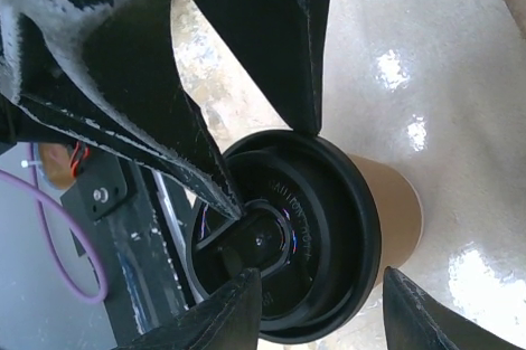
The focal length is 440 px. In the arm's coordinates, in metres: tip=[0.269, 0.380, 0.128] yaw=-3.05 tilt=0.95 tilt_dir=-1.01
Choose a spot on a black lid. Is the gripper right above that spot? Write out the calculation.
Black lid: at (309, 228)
Where the gripper would land: (340, 272)
Gap right in the picture: about -0.010 m
Gap up in the picture: about 0.016 m
Picture right, in the arm's axes = (cos(yaw), sin(yaw)) = (cos(-3.05), sin(-3.05)) = (-0.996, -0.091)
Picture up, in the arm's axes = (-sin(yaw), cos(yaw)) = (0.091, -0.996)
Move = gap right * picture right + gap up * picture up = -0.010 * (-0.996, -0.091) + 0.016 * (0.091, -0.996) = (0.011, -0.015) m
Goal = tip + move = (0.269, 0.380) + (0.011, -0.015) = (0.280, 0.365) m
Distance to move = sqrt(0.011^2 + (-0.015)^2) = 0.019 m
Lined up (within 0.02 m)? 0.019 < 0.02, so yes
